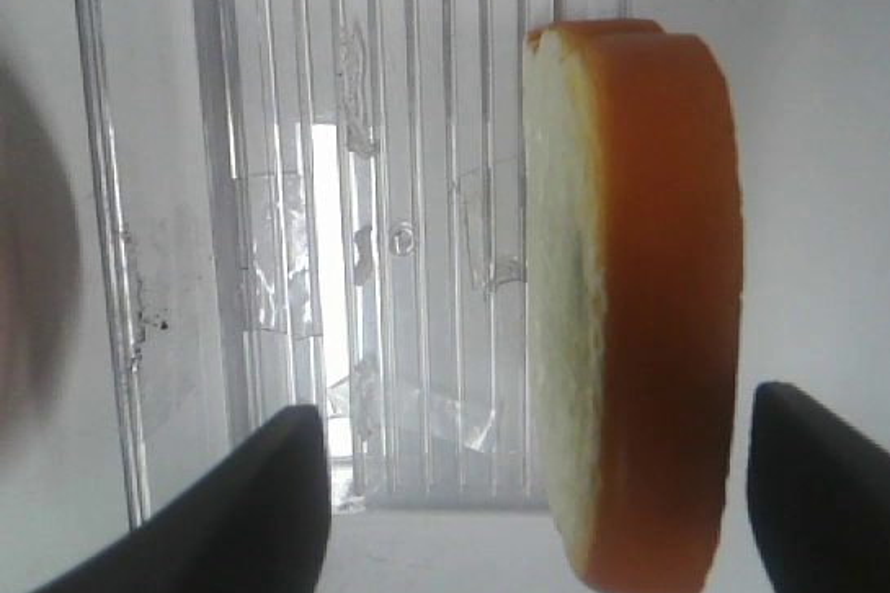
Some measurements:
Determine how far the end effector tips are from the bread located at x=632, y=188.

about 4.2 cm

